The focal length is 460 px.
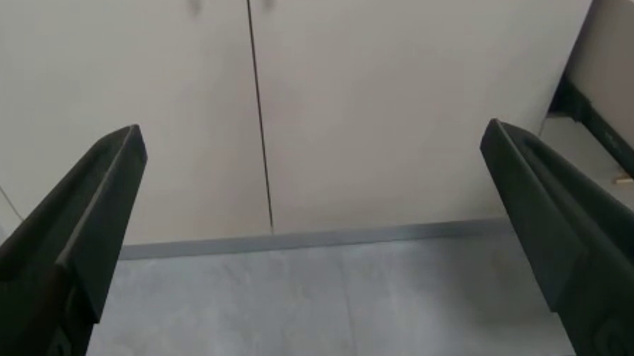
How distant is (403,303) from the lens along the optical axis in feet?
2.720

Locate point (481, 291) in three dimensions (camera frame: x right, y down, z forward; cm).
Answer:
(28.7, 20.1, 84.9)

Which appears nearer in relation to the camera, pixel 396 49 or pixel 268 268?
pixel 396 49

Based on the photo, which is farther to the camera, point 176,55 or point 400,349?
point 400,349

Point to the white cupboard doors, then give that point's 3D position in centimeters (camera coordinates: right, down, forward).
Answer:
(396, 42), at (9.5, -16.5, 56.6)

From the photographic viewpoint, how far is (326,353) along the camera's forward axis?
762 millimetres

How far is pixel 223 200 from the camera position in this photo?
0.715 meters

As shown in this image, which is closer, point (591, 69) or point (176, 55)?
point (176, 55)

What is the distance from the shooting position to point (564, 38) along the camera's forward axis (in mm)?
597

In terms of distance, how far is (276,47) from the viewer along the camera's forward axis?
546 mm

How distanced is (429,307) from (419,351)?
8.2 centimetres

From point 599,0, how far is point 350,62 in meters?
0.308

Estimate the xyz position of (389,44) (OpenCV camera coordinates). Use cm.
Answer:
(8.7, -16.3, 56.6)

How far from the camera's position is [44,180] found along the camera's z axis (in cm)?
63.1

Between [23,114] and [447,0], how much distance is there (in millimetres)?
536

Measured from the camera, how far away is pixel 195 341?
76.5cm

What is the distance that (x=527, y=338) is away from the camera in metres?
0.795

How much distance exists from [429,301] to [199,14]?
0.610 metres
